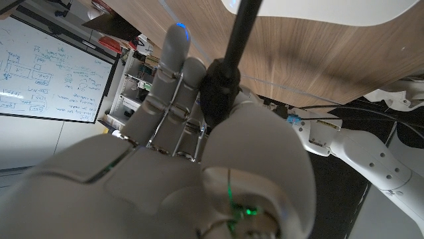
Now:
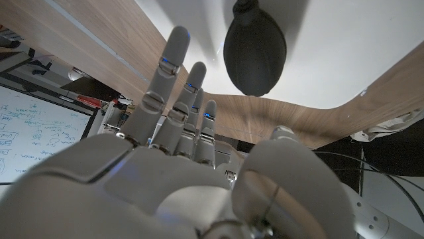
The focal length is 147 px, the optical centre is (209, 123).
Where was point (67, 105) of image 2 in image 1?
[91, 51]
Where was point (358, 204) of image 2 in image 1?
[382, 154]
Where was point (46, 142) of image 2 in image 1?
[77, 86]
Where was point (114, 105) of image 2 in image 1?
[134, 55]
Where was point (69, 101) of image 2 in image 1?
[92, 47]
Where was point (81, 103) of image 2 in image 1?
[103, 51]
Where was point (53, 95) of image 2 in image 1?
[77, 40]
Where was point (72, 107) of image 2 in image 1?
[95, 54]
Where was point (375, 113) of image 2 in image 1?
out of view
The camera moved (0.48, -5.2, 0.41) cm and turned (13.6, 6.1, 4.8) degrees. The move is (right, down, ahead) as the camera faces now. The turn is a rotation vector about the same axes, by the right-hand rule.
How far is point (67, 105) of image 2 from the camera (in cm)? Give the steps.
Match in image 1: (91, 51)
Lens distortion: small, but non-square pixels can throw off triangulation
Depth ~ 159.0 cm
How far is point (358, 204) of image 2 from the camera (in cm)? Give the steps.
Match in image 1: (382, 154)
Lens distortion: small, but non-square pixels can throw off triangulation
Depth ~ 31.1 cm
